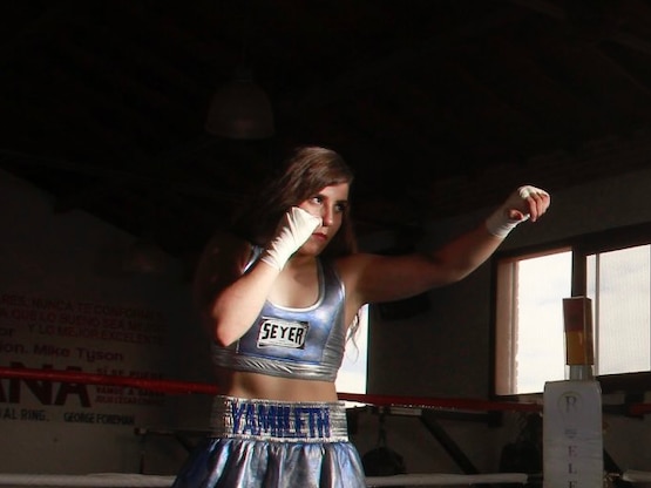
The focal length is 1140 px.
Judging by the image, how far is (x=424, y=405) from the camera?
12.6 ft

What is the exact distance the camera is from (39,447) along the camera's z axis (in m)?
9.70

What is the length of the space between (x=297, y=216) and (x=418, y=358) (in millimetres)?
6681

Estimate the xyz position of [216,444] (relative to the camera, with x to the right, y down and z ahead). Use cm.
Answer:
(-16, 30, 170)

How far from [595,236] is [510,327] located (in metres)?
0.96

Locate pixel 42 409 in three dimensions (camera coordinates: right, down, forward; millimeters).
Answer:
(-2380, 1399, 9754)

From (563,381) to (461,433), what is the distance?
4.74 meters

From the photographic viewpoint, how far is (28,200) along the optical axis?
394 inches

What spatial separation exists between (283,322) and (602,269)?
5344mm

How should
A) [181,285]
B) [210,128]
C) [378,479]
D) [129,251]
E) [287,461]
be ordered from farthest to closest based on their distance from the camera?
1. [181,285]
2. [129,251]
3. [210,128]
4. [378,479]
5. [287,461]

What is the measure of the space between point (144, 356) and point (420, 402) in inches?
266

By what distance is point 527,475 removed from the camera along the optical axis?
13.4 feet

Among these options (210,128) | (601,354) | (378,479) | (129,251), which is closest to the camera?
(378,479)

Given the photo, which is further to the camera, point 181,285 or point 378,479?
point 181,285

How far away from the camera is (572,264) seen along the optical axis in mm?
6948

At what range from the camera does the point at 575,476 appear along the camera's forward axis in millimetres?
2945

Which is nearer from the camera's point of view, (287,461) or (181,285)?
(287,461)

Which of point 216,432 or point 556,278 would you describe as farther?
point 556,278

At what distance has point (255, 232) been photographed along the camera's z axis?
178 centimetres

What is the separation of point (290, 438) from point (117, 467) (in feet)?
28.3

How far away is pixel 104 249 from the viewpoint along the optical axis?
10.3m

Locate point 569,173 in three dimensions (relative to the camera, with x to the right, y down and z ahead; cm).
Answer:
(154, -45, 719)

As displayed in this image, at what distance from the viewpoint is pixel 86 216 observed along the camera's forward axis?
10.2 metres
